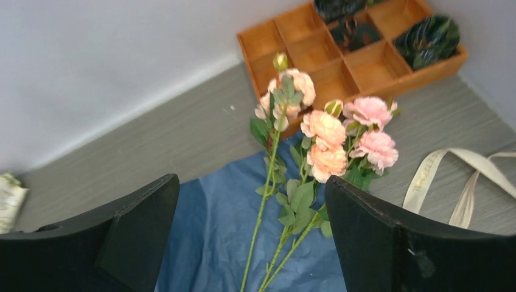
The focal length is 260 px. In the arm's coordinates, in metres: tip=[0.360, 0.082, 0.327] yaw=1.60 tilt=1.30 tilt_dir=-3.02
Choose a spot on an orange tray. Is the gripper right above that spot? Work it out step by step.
Orange tray: pixel (366, 72)
Spot straight below the gripper: (310, 234)
Offset right in the image ≈ 0.129 m
Offset up in the image ≈ 0.283 m
Image right, in the arm's axes = (cos(yaw), sin(yaw)) = (cos(1.60), sin(1.60)) = (-0.029, 1.000)
Image up, in the arm's axes = (-sin(yaw), cos(yaw)) = (-1.000, -0.029)
Move = offset right * image right + offset up * image up = 0.129 * (-0.029, 1.000) + 0.283 * (-1.000, -0.029) = (-0.287, 0.121) m
Goal = tip + move = (0.360, 0.082) + (-0.287, 0.121) = (0.073, 0.203) m
Distance to move = sqrt((-0.287)^2 + 0.121^2) = 0.311 m
Lined up (within 0.02 m)? 0.311 >= 0.02, so no
